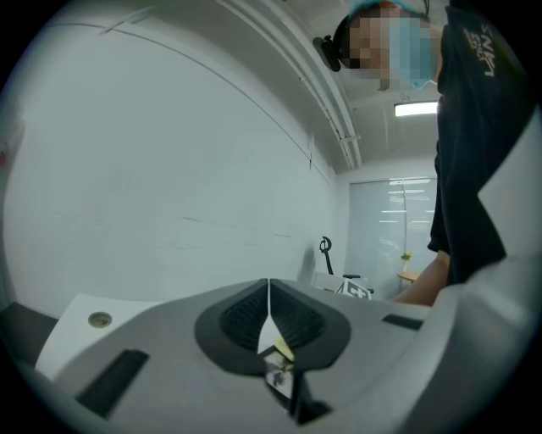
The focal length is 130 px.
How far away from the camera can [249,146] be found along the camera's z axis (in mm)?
878

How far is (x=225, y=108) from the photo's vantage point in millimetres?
715

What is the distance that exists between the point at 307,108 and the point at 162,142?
2220 millimetres

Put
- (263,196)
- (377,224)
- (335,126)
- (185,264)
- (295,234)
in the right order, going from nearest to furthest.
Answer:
(185,264), (263,196), (295,234), (335,126), (377,224)

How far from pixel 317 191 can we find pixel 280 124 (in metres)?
1.002

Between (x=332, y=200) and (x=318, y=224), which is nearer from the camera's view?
(x=318, y=224)

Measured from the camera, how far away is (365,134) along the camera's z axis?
2197 mm

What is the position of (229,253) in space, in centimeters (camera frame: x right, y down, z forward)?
(-25.7, 23.2, 77.4)

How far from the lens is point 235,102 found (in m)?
0.764

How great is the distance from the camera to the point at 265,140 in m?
0.998

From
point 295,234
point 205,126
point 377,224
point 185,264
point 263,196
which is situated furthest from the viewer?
point 377,224

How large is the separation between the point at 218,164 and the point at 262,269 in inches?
32.65

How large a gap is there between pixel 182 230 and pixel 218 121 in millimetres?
708

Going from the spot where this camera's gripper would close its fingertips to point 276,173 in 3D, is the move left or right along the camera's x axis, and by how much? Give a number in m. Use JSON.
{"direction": "right", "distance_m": 0.045}

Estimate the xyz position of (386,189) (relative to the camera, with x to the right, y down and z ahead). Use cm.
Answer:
(213.6, -51.4, 185.5)

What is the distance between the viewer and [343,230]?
222.1cm

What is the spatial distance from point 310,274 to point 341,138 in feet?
6.780

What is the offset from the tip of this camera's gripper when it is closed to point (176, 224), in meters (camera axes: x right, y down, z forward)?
(-0.476, -0.019, 0.445)

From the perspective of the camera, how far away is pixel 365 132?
2.155m

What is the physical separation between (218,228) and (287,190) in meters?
0.752

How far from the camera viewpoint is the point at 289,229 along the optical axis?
4.039 ft

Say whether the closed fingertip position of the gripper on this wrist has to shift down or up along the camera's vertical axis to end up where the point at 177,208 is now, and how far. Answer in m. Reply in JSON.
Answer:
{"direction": "up", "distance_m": 0.100}

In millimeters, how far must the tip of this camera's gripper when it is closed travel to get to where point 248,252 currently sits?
808

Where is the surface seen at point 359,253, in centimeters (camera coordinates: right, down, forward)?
(159.2, 64.0, 198.1)

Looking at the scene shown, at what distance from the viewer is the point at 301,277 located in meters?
1.438

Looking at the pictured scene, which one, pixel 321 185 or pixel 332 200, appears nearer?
pixel 321 185

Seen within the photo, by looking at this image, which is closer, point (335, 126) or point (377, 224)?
point (335, 126)
